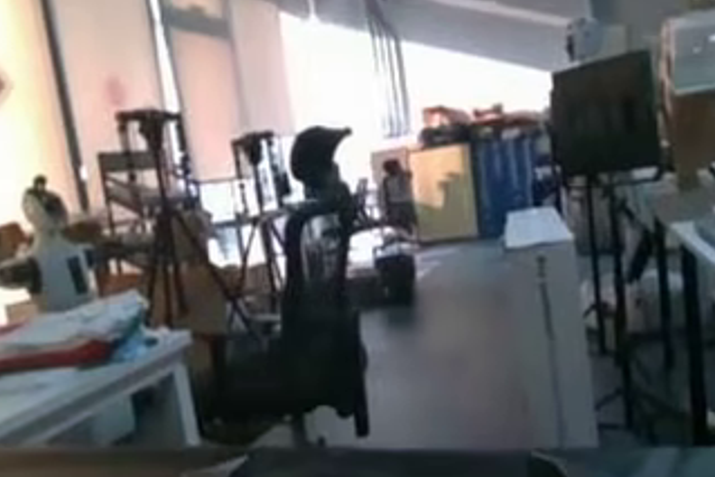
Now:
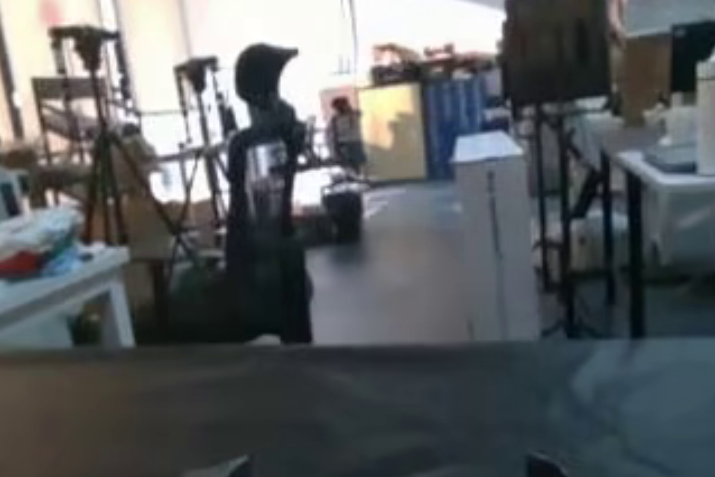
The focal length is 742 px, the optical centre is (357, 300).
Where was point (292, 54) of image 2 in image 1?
[345, 134]
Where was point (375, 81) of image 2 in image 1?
[425, 143]
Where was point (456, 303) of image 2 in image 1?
[511, 367]
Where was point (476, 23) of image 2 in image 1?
[524, 84]
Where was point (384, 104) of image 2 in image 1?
[434, 164]
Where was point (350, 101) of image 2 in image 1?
[401, 163]
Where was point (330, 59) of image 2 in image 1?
[382, 122]
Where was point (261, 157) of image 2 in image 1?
[315, 226]
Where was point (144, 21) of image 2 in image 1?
[203, 93]
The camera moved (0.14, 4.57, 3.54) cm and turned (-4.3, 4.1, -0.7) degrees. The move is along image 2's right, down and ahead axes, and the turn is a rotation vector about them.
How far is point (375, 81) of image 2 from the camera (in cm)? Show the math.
Match in image 1: (425, 143)
Lens distortion: small
Without the rotation = (425, 143) rotated by (4.3, -4.1, 0.7) degrees = (375, 85)
Disparity in y = 85 - 81 = 4 px, too small to triangulate
Depth by eye: about 683.5 cm
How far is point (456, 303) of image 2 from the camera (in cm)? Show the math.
Match in image 1: (511, 367)
Lens distortion: small
Without the rotation = (511, 367) rotated by (4.3, -4.1, 0.7) degrees = (455, 312)
Disparity in y = 312 - 303 = 9 px, too small to triangulate
Depth by eye: about 358.7 cm
